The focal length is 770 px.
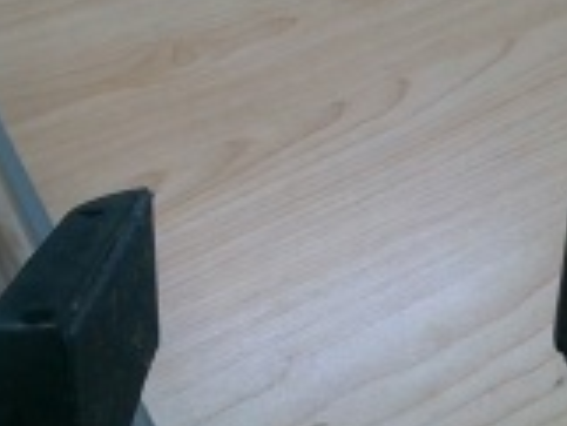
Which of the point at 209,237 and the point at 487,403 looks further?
the point at 209,237

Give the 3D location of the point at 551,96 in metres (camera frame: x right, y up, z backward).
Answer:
(0.119, 0.052, -0.338)

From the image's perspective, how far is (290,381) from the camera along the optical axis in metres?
0.24

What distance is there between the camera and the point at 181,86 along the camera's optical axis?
32.2cm

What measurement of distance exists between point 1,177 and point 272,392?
109 mm

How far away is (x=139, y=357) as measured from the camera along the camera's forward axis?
0.09m

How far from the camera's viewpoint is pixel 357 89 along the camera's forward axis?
0.33 m

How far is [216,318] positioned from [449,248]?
90 mm

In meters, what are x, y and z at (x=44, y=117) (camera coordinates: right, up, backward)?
(-0.095, 0.038, -0.304)

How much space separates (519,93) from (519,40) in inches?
1.48

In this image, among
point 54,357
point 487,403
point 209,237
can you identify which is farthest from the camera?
point 209,237

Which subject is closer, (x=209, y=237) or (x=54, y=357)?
(x=54, y=357)

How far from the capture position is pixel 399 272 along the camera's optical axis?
27.3 centimetres

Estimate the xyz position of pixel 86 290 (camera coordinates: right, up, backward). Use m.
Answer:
(-0.019, -0.008, -0.076)

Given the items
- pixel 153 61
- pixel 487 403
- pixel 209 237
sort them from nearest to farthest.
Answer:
pixel 487 403
pixel 209 237
pixel 153 61

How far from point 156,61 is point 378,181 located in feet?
0.36

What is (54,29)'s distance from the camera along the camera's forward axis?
0.34 meters

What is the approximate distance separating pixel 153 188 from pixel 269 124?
56mm

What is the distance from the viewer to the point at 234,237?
27.7 centimetres

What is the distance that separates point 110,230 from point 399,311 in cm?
18.9

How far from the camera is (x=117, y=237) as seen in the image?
3.39 inches

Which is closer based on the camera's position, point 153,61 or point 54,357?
point 54,357

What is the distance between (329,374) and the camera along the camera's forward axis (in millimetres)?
247
